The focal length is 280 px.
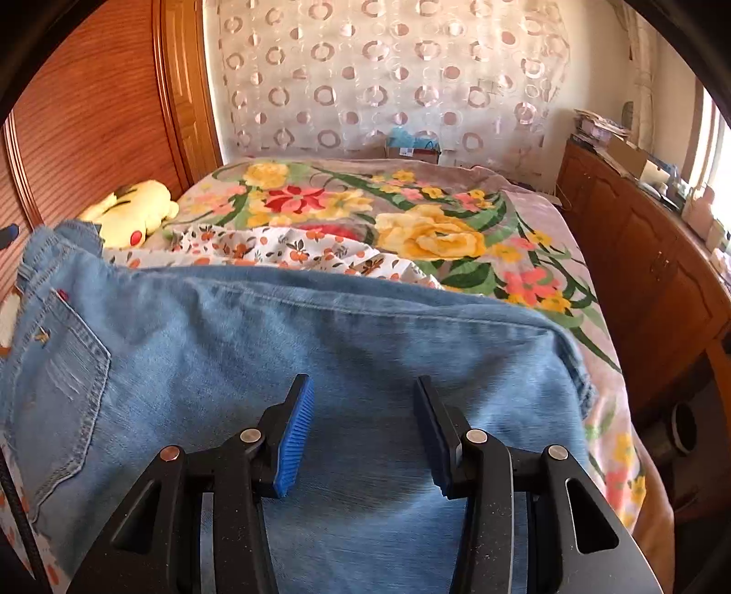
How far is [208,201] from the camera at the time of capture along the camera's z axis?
0.803 m

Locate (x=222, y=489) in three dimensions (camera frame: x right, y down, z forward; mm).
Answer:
(-35, 44, 53)

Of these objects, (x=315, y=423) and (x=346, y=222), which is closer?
(x=315, y=423)

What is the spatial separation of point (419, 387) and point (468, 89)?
178.3cm

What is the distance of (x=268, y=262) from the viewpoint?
0.591 metres

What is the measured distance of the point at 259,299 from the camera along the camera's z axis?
0.535 feet

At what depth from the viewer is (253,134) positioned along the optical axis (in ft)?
5.254

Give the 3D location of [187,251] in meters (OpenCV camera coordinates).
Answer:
(-0.437, -0.149, 0.587)

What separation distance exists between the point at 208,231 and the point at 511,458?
0.807 m

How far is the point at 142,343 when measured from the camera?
0.130 metres

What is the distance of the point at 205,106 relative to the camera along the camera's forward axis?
1384mm

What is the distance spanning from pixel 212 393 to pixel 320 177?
3.244 ft

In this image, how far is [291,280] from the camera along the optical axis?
18.5cm

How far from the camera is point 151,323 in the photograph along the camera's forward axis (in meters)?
0.140

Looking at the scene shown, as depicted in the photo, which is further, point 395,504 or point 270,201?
point 270,201

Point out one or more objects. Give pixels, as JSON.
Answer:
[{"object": "back pocket", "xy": [60, 375]}]

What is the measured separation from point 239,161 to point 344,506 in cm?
135.8

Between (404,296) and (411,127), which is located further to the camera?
(411,127)
